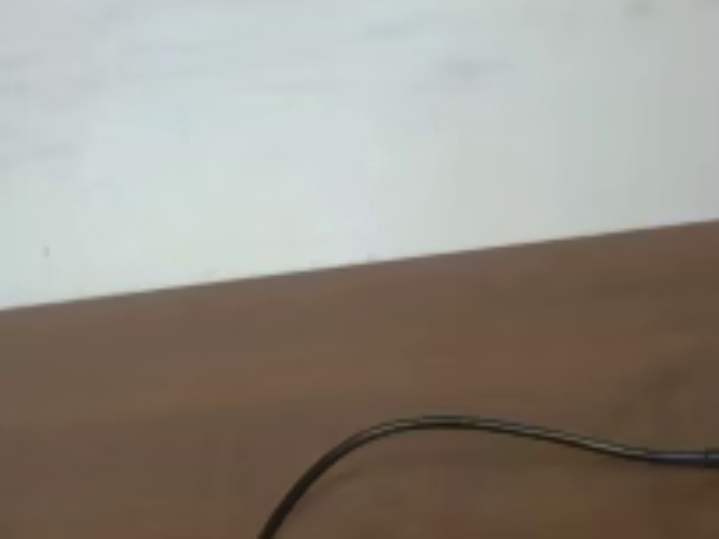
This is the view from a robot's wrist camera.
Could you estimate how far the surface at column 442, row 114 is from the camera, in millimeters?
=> 611 mm
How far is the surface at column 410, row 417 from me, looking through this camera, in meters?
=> 0.49 m
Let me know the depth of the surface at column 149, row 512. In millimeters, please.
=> 463 mm
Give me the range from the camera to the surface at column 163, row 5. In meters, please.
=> 0.61 m
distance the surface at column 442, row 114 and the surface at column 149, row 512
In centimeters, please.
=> 27 cm
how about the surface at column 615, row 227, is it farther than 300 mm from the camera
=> yep
